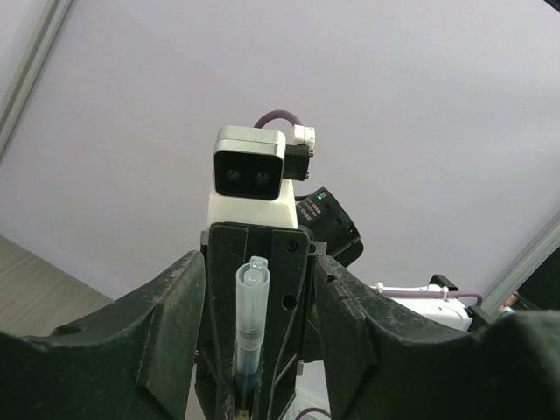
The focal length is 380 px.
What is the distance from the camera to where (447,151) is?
0.748 m

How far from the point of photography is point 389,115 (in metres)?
0.727

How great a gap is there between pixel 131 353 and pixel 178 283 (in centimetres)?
3.8

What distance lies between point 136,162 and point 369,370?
0.744 metres

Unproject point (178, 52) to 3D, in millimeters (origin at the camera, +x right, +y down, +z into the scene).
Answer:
(-188, -290, 687)

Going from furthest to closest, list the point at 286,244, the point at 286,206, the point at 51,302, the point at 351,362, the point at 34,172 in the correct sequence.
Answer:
1. the point at 34,172
2. the point at 51,302
3. the point at 286,206
4. the point at 286,244
5. the point at 351,362

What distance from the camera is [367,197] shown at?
0.768 m

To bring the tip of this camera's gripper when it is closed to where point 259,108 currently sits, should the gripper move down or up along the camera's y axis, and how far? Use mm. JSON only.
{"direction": "up", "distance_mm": 212}

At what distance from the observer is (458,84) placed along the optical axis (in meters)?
0.714

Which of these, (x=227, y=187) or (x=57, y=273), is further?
(x=57, y=273)

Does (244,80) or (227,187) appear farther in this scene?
(244,80)

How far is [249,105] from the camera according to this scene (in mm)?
716

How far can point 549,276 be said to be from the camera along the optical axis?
91.0cm

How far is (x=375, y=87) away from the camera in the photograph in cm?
71.2

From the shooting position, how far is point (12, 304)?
0.616 metres

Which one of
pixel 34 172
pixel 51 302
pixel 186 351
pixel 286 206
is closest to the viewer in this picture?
pixel 186 351

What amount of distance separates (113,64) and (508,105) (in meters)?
0.746

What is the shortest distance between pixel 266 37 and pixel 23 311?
2.099 feet

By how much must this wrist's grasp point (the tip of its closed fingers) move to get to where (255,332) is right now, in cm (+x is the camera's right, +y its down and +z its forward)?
(-0.1, 2.8, -0.6)

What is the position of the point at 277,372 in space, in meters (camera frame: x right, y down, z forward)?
(-0.001, 0.086, 0.199)

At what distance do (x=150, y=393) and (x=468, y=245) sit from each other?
0.839 meters

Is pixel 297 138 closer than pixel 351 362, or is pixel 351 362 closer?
pixel 351 362

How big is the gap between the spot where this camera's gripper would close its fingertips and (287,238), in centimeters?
7.4

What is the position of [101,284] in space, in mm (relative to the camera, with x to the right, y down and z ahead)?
(-380, 160, 787)

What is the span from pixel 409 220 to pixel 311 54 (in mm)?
380

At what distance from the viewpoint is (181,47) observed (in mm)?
685

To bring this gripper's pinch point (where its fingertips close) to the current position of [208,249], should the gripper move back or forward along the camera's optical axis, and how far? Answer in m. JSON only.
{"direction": "forward", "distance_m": 0.070}
